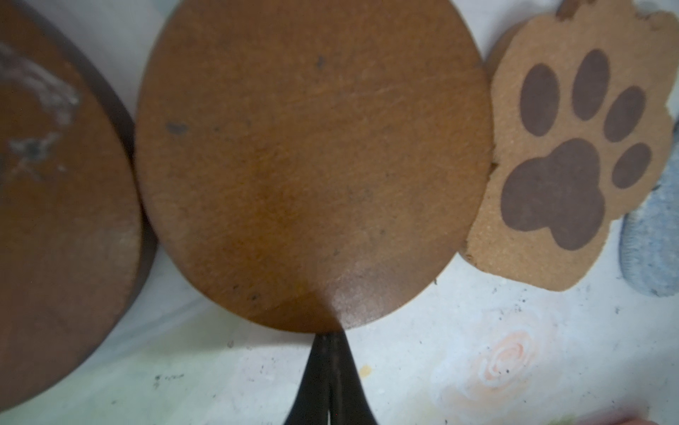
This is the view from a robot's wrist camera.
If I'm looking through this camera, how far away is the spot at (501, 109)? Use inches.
Approximately 3.5 inches.

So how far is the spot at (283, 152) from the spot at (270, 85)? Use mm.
That's roughly 16 millimeters.

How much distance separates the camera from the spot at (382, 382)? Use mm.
113 millimeters or so.

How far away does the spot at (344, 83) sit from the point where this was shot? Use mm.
I'd estimate 65 millimeters.

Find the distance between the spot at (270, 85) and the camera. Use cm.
Approximately 6.1 centimeters.

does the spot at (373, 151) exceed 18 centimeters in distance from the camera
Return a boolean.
False

